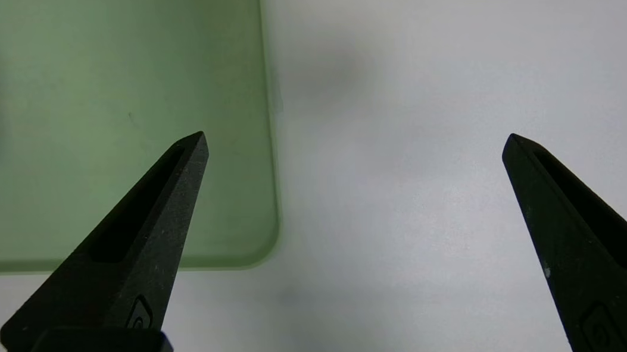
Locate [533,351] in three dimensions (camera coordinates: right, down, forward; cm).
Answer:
(16.2, 12.9, 28.4)

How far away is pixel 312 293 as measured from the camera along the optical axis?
0.29 metres

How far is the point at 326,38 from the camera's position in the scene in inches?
10.33

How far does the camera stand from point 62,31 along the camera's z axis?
0.912 ft

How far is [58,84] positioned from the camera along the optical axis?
0.933 ft

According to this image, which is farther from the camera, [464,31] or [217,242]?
[217,242]

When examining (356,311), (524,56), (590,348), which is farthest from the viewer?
(356,311)

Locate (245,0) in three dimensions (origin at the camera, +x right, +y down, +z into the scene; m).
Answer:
(-0.047, -0.121, 0.262)

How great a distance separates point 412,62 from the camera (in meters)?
0.26

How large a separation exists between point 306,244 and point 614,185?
21.8cm

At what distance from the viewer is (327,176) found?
278mm

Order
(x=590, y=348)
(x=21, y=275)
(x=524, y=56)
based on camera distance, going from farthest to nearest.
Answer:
(x=21, y=275) > (x=524, y=56) > (x=590, y=348)

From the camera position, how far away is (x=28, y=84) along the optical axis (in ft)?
0.94

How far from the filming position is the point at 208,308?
0.998 feet

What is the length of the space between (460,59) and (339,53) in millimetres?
82

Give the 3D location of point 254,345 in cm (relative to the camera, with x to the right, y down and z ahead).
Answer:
(-4.6, 13.2, 30.6)

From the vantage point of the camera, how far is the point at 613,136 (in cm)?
25.4

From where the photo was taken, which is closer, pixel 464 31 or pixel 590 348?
pixel 590 348

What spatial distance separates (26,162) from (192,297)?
16.3cm

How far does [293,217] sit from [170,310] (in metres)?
0.12

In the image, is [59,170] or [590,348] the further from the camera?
[59,170]

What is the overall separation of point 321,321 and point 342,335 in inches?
0.76

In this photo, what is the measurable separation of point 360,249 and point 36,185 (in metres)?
0.25
